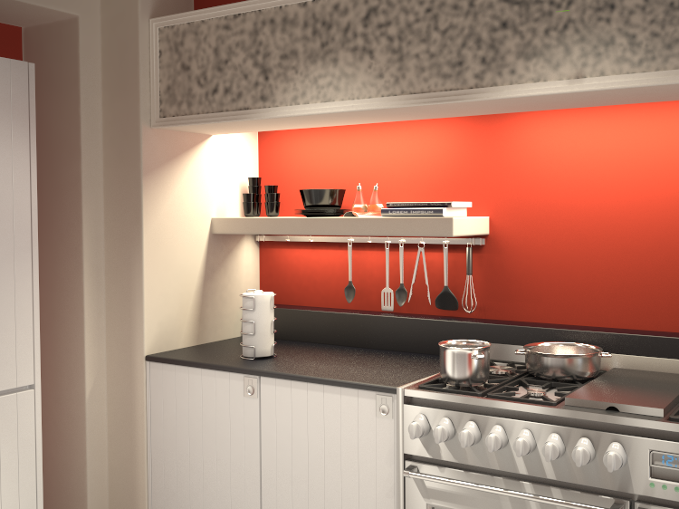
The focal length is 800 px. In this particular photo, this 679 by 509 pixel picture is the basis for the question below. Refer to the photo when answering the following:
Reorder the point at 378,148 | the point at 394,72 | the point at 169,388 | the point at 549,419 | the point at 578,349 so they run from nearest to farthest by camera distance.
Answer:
the point at 549,419
the point at 394,72
the point at 578,349
the point at 169,388
the point at 378,148

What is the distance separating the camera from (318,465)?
10.7ft

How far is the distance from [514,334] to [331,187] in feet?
4.13

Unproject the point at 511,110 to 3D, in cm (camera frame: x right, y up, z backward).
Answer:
(68, 57, -315)

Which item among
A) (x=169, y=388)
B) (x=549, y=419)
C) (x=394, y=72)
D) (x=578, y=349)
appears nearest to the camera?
(x=549, y=419)

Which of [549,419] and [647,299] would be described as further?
[647,299]

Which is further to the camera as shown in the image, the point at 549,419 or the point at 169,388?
the point at 169,388

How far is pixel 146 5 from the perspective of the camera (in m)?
3.74

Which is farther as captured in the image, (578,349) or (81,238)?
(81,238)

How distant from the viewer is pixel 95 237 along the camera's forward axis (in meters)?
3.87

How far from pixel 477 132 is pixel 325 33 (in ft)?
2.93

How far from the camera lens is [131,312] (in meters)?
3.82

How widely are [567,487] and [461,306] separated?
123 cm

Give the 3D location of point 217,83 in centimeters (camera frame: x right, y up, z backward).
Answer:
(-54, 75, -355)

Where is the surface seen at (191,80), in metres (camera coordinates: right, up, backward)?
(-0.67, 0.79, -3.64)

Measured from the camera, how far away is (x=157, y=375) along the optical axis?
148 inches

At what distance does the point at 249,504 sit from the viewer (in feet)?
11.4

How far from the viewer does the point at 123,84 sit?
3785 millimetres

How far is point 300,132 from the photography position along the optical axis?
425cm

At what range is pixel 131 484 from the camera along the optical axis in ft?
12.7

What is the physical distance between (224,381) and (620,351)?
1675mm

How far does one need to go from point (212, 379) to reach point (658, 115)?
2.20 meters

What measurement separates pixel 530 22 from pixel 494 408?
53.2 inches
